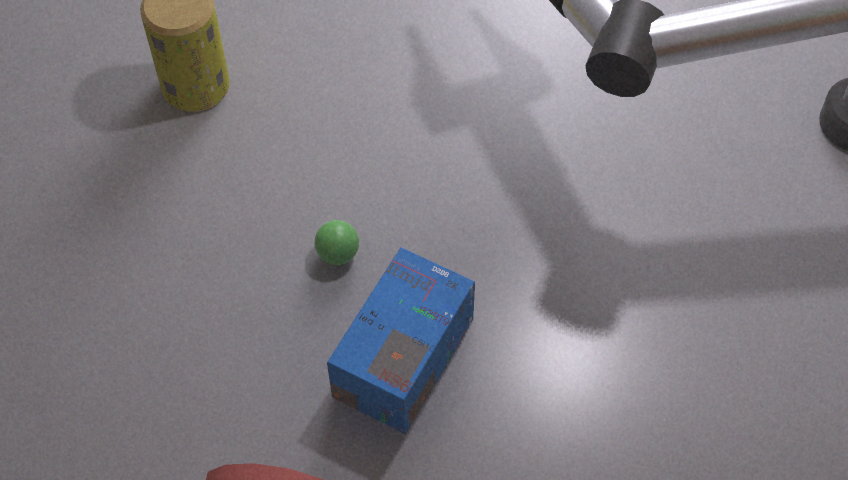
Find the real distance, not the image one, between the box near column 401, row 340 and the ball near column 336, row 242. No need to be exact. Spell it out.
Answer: thirteen centimetres
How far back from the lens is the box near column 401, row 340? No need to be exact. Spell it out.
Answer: one hundred fifteen centimetres
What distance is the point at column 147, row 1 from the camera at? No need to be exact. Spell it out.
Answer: one hundred twenty-seven centimetres
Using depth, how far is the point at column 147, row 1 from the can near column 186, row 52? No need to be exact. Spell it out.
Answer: six centimetres
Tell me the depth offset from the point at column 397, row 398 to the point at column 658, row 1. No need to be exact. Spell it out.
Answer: twenty-nine centimetres
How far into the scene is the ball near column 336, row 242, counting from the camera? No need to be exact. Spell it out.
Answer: one hundred twenty-four centimetres
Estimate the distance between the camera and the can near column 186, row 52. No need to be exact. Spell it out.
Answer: one hundred twenty-eight centimetres
